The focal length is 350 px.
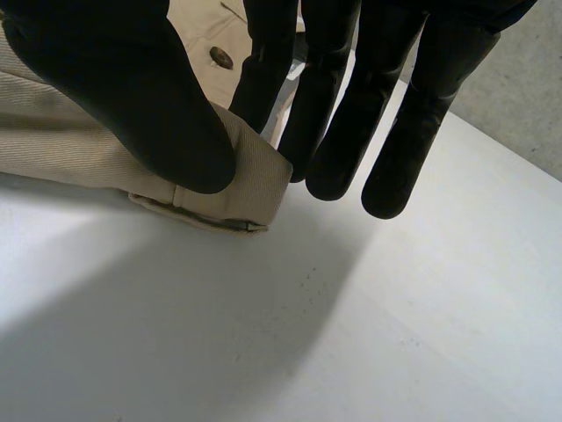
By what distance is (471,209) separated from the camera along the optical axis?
0.38 m

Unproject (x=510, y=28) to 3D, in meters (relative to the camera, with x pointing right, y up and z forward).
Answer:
(0.350, 0.270, 0.515)

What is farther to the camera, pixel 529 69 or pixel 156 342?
pixel 529 69

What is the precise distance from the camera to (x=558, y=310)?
0.33m

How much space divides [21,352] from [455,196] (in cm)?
39.9

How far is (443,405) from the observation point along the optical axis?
0.23 meters

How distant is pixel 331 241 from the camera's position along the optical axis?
280 millimetres

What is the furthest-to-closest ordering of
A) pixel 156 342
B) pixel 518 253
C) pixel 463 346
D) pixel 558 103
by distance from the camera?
pixel 558 103
pixel 518 253
pixel 463 346
pixel 156 342

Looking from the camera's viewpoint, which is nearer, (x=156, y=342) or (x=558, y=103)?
(x=156, y=342)

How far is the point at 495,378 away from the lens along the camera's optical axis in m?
0.26

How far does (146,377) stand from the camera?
177 millimetres

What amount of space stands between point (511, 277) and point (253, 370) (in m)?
0.28

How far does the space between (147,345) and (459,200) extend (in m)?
0.35

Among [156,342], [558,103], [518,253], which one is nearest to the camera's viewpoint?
[156,342]

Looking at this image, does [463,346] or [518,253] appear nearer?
[463,346]

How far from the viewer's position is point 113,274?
0.658 feet

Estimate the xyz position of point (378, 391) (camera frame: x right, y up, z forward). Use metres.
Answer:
(0.063, -0.116, 0.217)

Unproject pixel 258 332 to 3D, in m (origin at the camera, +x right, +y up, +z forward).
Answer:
(-0.012, -0.077, 0.213)

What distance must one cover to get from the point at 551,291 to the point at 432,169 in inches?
6.75

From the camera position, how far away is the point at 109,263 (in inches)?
7.99

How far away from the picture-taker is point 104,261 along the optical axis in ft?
0.67

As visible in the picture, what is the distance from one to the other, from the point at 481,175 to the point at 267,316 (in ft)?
1.20

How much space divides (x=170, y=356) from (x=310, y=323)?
90 millimetres
